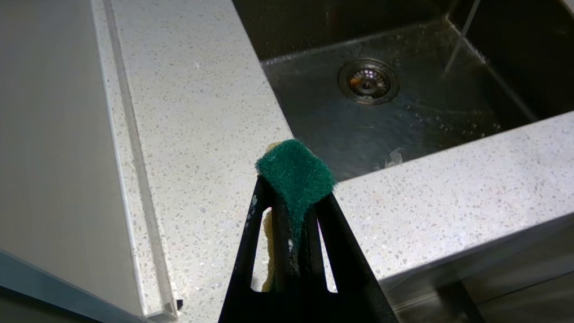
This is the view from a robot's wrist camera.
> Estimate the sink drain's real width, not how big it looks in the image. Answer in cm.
The sink drain has a width of 11.6 centimetres.
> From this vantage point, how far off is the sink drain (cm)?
The distance from the camera to the sink drain comes out to 72.3 centimetres.
